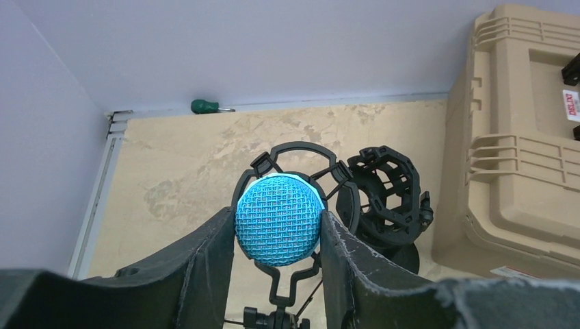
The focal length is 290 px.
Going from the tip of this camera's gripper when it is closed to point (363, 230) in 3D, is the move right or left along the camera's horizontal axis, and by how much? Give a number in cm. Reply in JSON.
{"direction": "right", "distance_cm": 7.5}

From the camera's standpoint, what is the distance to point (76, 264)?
1.618 ft

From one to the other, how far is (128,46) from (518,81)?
633 millimetres

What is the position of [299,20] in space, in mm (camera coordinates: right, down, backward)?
(8, -260, -519)

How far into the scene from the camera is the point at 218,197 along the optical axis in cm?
54.2

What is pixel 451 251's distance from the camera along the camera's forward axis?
16.37 inches

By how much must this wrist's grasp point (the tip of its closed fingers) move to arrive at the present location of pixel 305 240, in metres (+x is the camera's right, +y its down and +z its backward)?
(0.013, 0.008, 0.021)

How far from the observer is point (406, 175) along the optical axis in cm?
31.6

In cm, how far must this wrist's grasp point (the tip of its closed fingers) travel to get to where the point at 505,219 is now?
28.0

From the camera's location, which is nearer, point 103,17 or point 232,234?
point 232,234

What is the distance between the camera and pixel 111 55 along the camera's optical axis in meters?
0.545

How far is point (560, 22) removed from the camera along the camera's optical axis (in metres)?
0.466

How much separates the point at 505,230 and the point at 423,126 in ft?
1.175

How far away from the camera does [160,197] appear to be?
0.541 m

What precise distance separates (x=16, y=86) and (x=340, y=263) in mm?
588

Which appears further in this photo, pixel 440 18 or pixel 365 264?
pixel 440 18

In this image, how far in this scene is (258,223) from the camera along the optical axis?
0.128 m

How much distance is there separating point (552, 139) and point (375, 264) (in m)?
0.391

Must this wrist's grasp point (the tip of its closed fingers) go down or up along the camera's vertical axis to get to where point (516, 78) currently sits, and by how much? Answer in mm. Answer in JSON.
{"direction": "up", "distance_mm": 146}

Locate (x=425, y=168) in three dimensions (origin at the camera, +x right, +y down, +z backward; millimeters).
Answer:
(257, 4, -577)

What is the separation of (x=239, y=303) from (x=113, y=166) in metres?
0.379

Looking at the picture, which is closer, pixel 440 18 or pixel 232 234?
pixel 232 234

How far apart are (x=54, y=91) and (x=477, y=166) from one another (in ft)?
2.254

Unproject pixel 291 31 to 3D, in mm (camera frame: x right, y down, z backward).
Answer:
(-5, -248, -536)

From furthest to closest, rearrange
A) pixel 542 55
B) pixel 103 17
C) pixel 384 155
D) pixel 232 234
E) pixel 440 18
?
pixel 440 18 → pixel 103 17 → pixel 542 55 → pixel 384 155 → pixel 232 234

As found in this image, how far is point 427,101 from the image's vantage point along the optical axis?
673mm

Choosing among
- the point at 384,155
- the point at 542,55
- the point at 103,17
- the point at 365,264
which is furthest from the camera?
the point at 103,17
